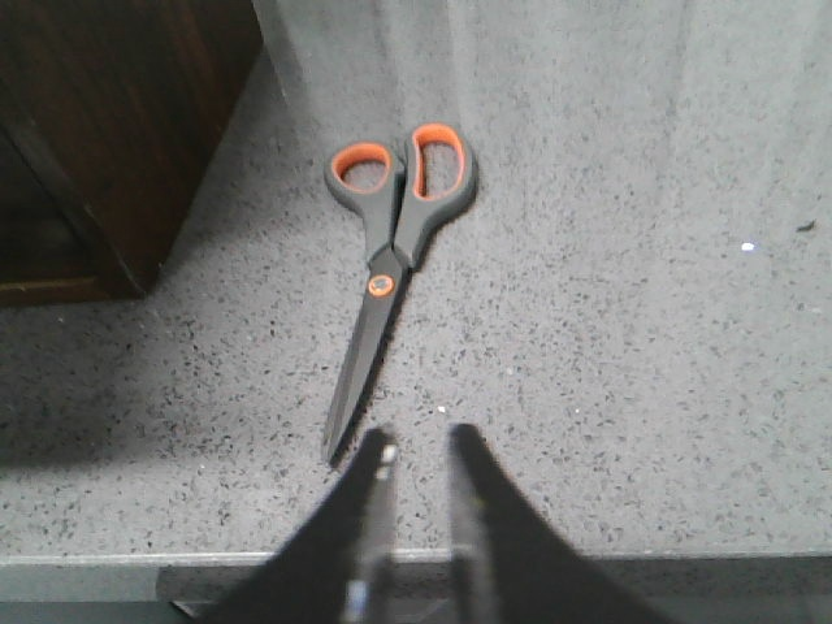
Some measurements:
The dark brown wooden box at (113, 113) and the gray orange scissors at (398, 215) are 0.131 metres apart.
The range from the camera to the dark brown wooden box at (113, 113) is 0.274 metres.
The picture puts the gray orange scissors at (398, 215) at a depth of 0.307 metres.
